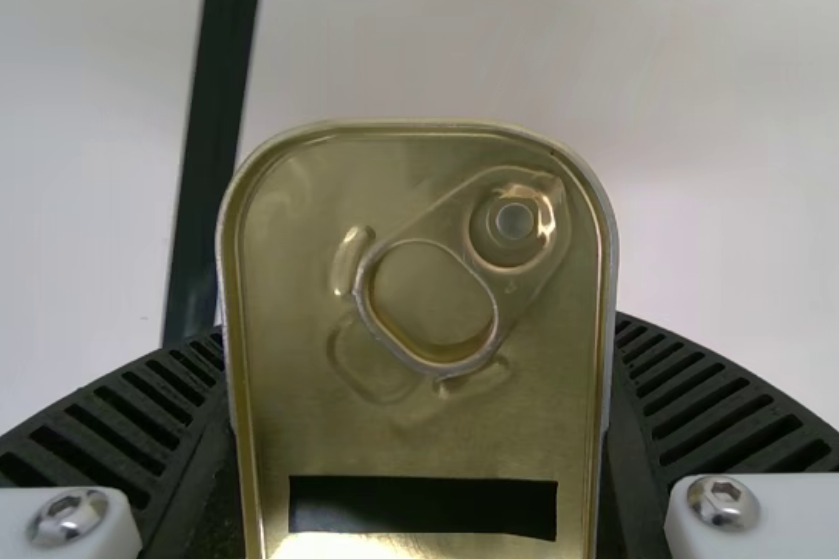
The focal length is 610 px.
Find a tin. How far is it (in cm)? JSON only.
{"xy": [417, 271], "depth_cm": 8.4}
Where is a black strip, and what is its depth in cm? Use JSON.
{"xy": [325, 502], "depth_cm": 8.8}
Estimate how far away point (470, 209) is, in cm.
8.2
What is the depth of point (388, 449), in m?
0.09
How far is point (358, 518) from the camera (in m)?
0.09
